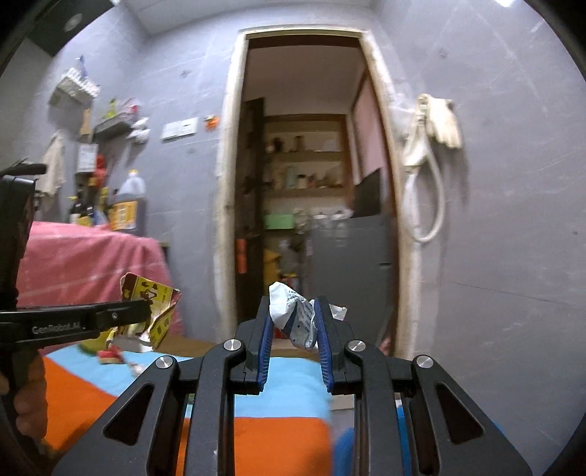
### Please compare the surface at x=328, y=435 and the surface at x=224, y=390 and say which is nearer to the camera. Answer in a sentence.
The surface at x=224, y=390 is closer to the camera.

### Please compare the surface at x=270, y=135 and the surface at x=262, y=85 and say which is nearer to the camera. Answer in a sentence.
The surface at x=262, y=85 is closer to the camera.

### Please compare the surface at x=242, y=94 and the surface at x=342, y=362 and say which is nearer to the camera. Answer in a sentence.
The surface at x=342, y=362 is closer to the camera.

